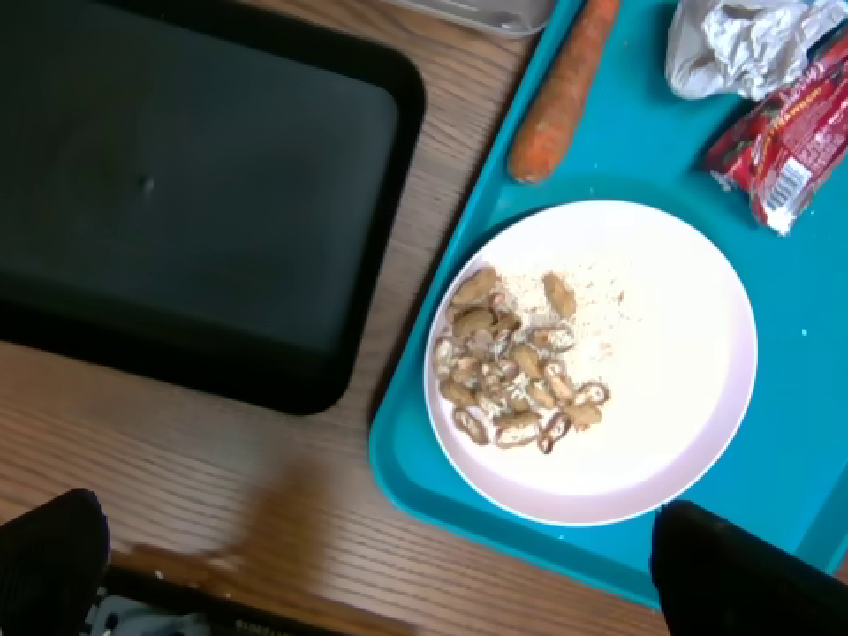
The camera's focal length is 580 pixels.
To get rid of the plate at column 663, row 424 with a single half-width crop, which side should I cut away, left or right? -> right
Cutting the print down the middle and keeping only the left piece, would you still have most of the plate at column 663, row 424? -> no
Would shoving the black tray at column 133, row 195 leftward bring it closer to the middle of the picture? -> no
